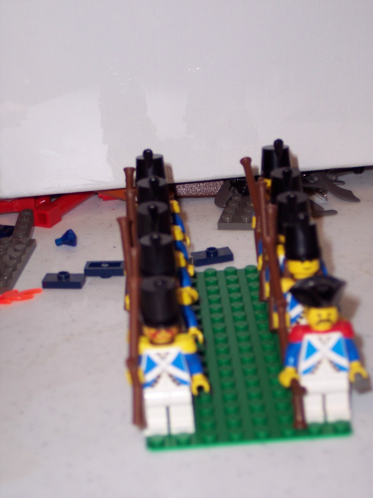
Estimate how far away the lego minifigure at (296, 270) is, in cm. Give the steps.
Endpoints: (308, 222), (300, 324)
True span ≈ 3.3 cm
Span in pixels = √((308 - 300)² + (324 - 222)²) = 102 px
Focal length ≈ 1300 px
Distance from the camera = focal length × true span / span in pixels = 1300 × 3.3 / 102 = 42.1 cm
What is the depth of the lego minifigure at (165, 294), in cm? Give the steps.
Endpoints: (156, 232), (167, 343)
True span ≈ 3.6 cm
Span in pixels = √((167 - 156)² + (343 - 232)²) = 112 px
Distance from the camera = focal length × true span / span in pixels = 1300 × 3.6 / 112 = 41.8 cm
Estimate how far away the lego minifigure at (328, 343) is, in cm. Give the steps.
Endpoints: (300, 279), (335, 421)
True span ≈ 4.5 cm
Span in pixels = √((335 - 300)² + (421 - 279)²) = 146 px
Distance from the camera = focal length × true span / span in pixels = 1300 × 4.5 / 146 = 40.1 cm
